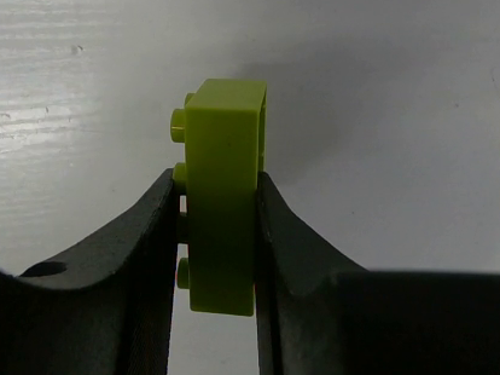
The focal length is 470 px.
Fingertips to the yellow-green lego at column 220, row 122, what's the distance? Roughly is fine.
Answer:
4 cm.
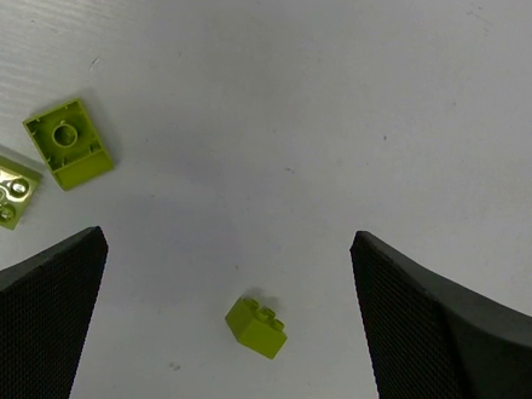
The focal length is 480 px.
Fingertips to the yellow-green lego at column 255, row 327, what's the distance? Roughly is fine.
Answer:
18 cm.
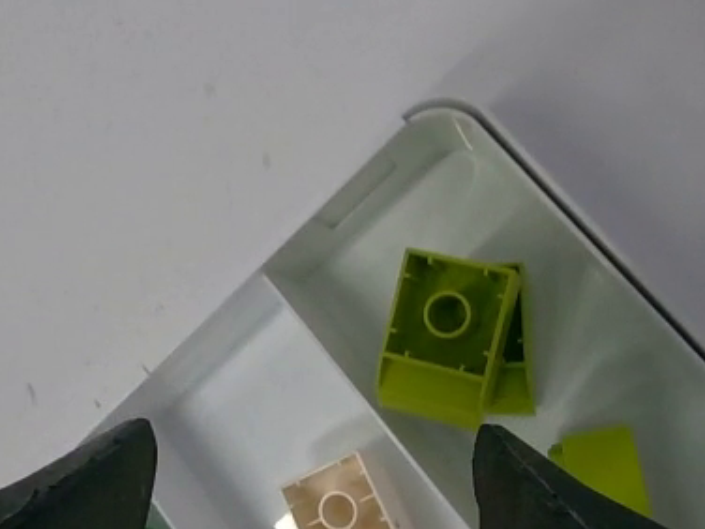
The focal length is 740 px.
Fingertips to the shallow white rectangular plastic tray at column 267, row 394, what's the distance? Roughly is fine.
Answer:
13 cm.
